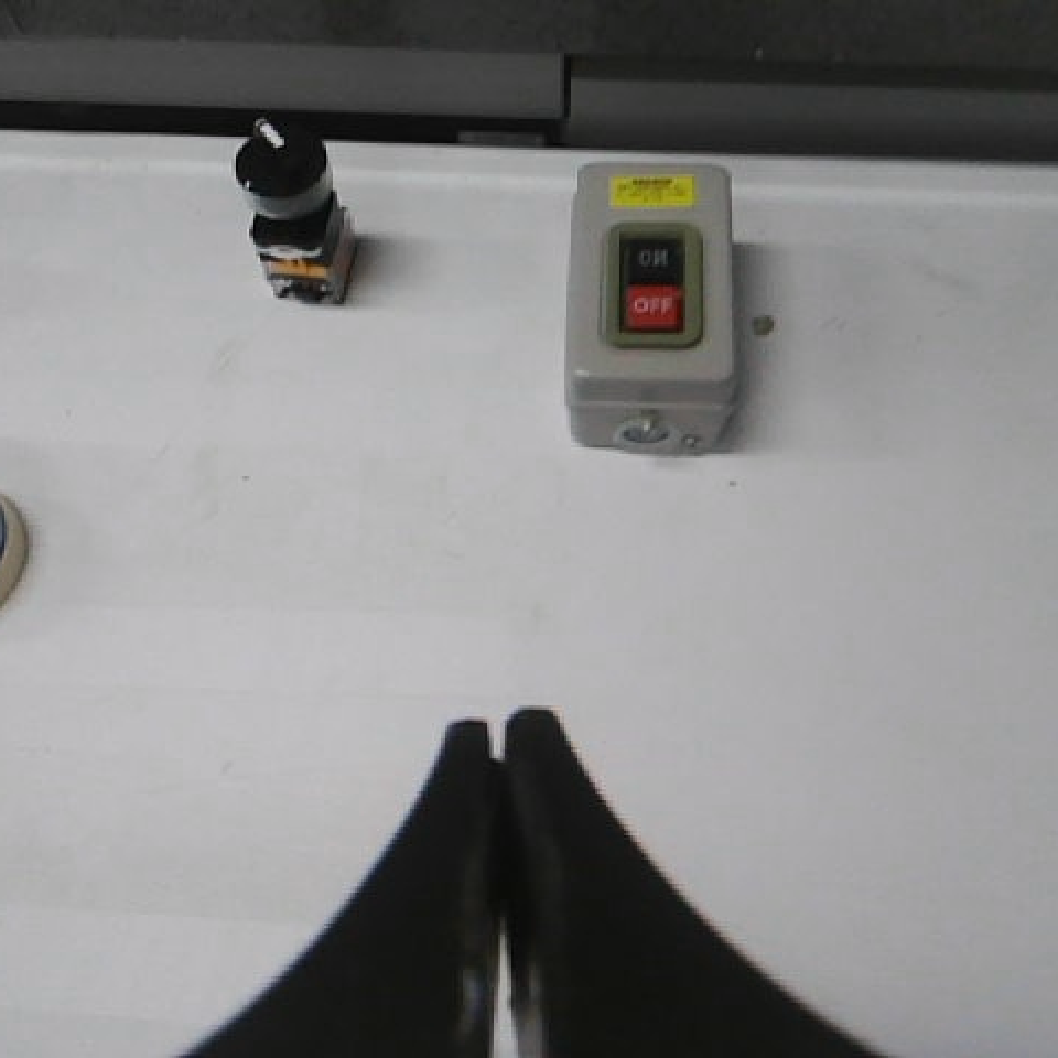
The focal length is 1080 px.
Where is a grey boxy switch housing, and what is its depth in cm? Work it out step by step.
Position in the image: (649, 342)
Edges: (652, 164), (652, 452)
Span in the image = 452 - 164 = 288 px
Actual span ≈ 10.7 cm
Depth = focal length · actual span / span in the image = 1080 · 10.7 / 288 = 40.1 cm
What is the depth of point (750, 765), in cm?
35.1
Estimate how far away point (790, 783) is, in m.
0.35
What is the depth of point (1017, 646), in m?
0.36
